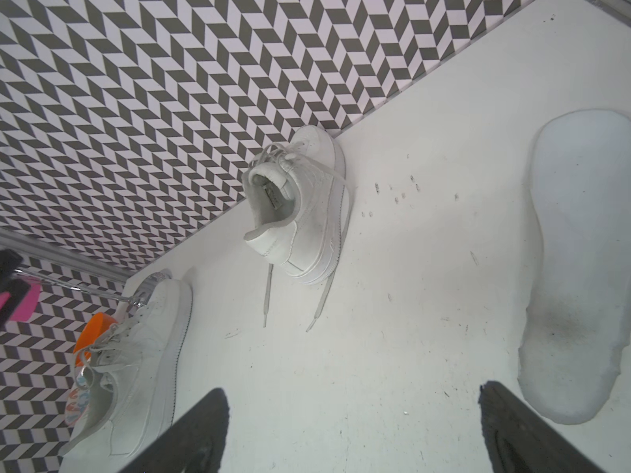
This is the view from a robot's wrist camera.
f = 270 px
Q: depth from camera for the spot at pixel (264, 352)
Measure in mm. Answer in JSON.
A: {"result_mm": 355}
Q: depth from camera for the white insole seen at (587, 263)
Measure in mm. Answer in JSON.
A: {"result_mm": 201}
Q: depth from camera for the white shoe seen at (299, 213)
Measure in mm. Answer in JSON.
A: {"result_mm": 312}
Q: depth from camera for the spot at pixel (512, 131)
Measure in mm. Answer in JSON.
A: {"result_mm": 290}
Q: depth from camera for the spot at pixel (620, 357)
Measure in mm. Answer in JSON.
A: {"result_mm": 169}
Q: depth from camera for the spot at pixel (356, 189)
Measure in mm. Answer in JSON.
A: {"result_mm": 389}
